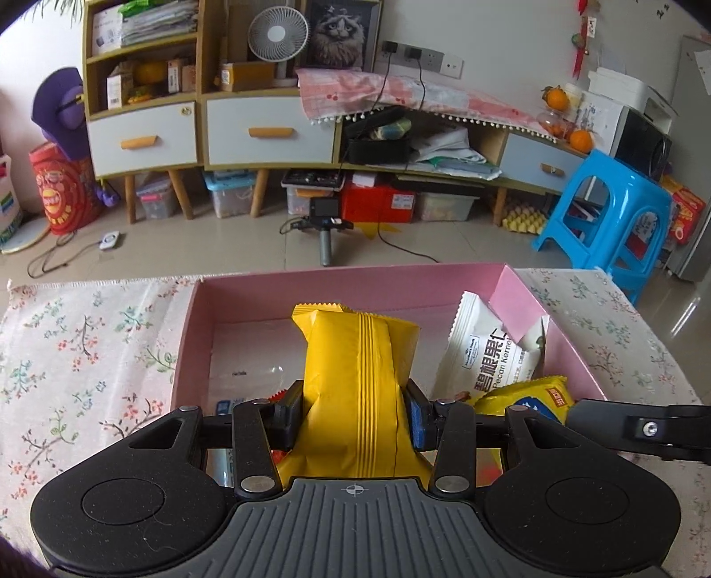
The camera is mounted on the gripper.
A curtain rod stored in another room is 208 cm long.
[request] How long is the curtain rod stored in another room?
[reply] The curtain rod is 208 cm long.
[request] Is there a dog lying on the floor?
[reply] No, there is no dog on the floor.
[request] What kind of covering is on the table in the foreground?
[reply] A white cloth with a floral pattern
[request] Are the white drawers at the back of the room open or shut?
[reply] Shut
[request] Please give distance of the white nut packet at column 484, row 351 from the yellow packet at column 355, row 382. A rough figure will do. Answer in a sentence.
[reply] It's about 10 centimetres.
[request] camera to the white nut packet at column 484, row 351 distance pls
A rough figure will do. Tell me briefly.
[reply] 19 centimetres.
